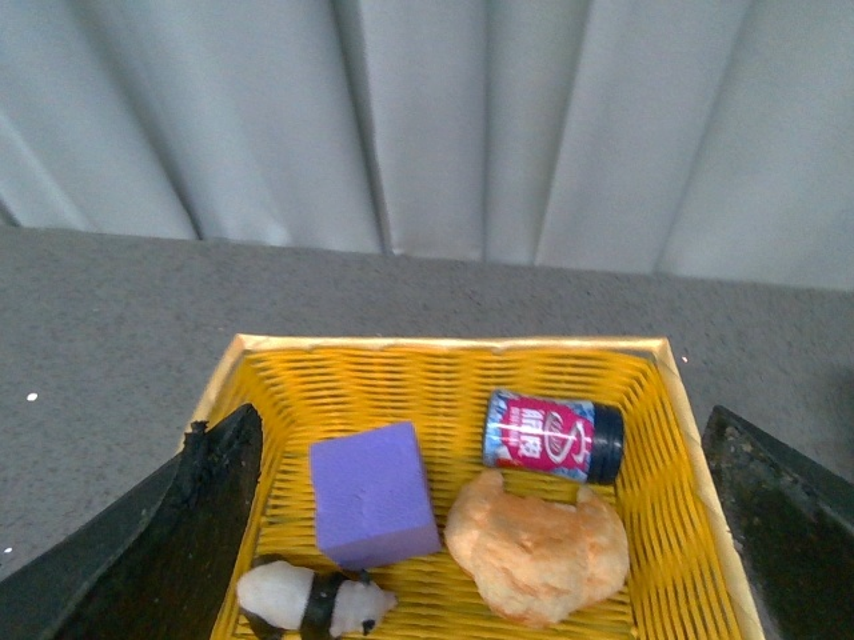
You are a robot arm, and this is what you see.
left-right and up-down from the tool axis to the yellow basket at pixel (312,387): 86mm to the left, 147mm down
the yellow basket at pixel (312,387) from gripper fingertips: 272mm
